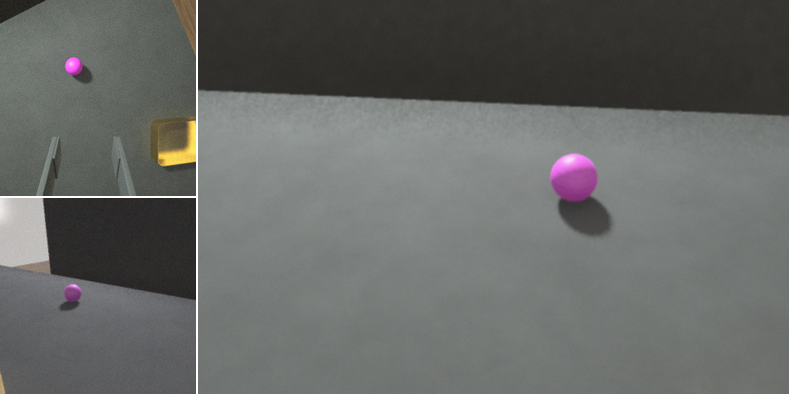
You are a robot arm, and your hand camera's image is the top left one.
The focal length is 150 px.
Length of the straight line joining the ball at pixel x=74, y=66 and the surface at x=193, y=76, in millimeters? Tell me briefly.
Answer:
The distance separating the ball at pixel x=74, y=66 and the surface at x=193, y=76 is roughly 371 millimeters.
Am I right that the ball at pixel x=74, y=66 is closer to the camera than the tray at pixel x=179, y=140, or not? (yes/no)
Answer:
yes
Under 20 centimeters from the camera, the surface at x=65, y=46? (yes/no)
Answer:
no
